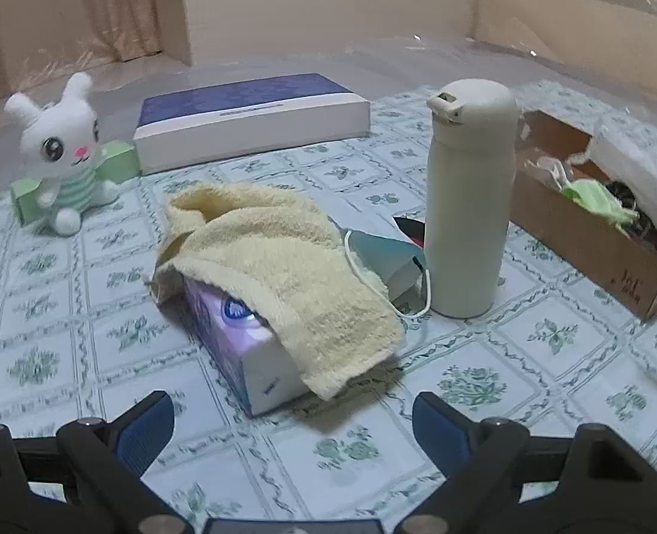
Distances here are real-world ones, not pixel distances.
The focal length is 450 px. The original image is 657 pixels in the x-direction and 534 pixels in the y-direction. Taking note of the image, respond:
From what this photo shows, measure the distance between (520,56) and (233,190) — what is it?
150.6cm

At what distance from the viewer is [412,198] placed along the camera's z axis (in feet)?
1.684

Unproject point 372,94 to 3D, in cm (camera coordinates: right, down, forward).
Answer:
(9.4, -35.4, 87.4)

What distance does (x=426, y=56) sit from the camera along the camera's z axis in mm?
1240

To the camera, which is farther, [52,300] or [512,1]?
[512,1]

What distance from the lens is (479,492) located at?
68mm

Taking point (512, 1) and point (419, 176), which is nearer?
point (419, 176)

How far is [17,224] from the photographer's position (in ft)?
1.634

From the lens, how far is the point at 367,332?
0.272m

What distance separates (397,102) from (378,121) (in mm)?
137

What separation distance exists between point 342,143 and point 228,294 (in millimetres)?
429

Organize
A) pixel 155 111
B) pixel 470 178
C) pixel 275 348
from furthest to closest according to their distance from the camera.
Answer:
pixel 155 111 > pixel 470 178 > pixel 275 348

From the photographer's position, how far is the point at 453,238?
319mm

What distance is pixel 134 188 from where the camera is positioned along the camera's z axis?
1.862 ft

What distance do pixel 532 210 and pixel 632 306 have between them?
0.145 meters

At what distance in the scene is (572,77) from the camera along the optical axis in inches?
47.38

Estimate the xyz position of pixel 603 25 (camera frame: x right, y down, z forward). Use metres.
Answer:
(0.946, -0.821, 1.150)

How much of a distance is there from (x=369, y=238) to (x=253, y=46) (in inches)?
49.50

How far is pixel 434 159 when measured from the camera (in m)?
0.303

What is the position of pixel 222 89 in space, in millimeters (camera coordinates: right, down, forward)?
(-190, -329, 767)

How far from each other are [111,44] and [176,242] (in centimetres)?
186.0

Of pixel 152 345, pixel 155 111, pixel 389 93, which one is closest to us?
pixel 152 345

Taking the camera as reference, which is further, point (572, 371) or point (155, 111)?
point (155, 111)
